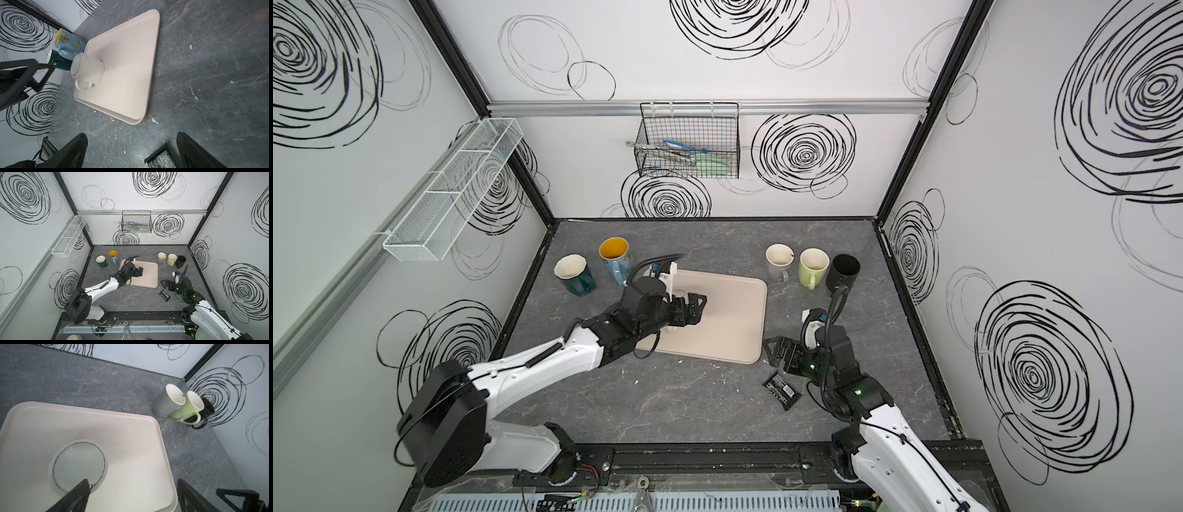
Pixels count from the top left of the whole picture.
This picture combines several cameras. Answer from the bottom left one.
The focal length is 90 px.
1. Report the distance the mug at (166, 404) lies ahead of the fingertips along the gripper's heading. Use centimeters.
about 24.9cm
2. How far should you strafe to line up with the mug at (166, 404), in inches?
right: 4.4in
